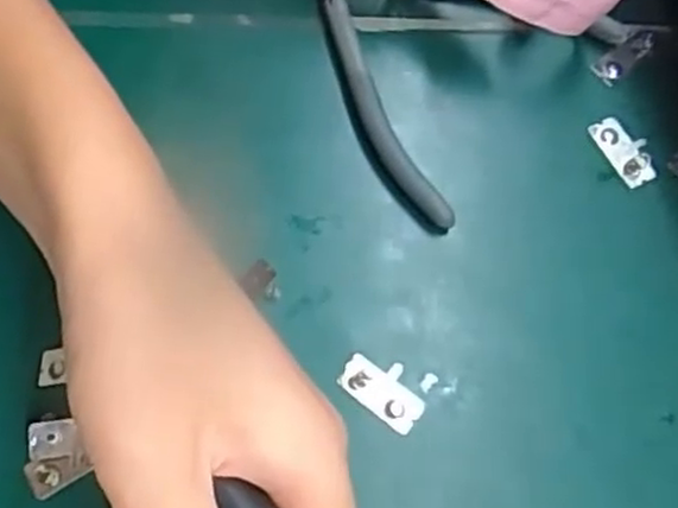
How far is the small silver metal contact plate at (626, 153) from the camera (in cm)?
32.8
